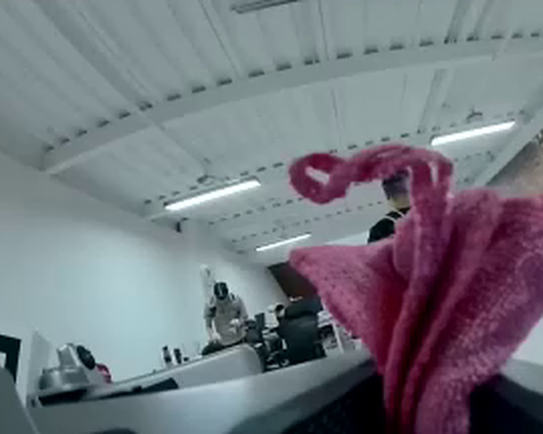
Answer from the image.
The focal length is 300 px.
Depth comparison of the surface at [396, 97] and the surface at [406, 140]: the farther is the surface at [406, 140].
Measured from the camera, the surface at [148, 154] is 3.46 m away.
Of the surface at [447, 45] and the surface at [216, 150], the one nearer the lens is the surface at [447, 45].
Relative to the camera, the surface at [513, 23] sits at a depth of 1.78 m.
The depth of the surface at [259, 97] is 2.58 m.
